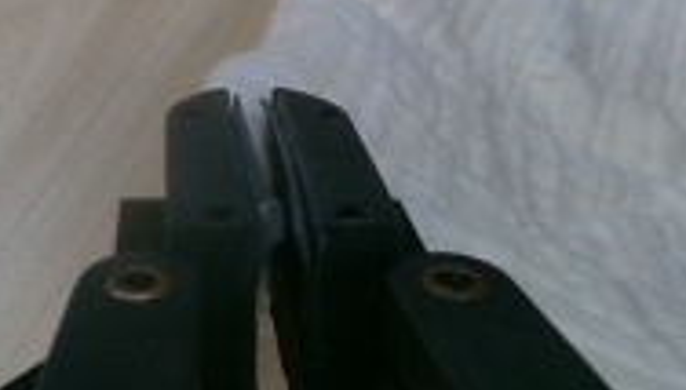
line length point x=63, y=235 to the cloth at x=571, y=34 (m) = 0.152
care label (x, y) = not in frame
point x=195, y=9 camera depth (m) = 0.201
